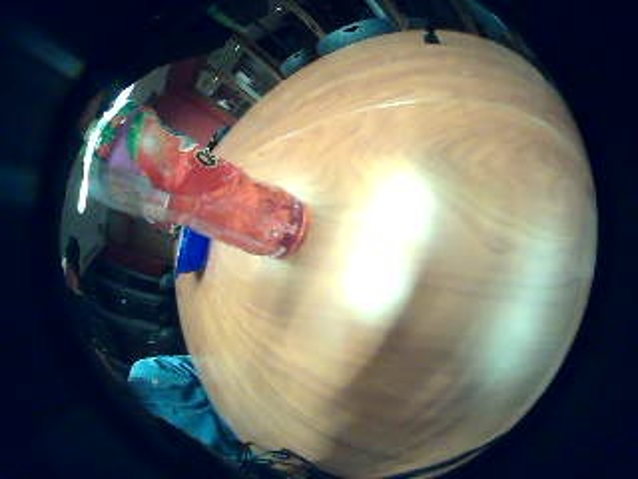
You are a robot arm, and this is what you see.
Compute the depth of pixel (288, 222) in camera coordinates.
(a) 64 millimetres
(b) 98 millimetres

b

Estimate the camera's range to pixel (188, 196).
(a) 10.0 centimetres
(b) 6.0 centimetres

b

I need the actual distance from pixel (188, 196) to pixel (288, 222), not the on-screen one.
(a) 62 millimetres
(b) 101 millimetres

a

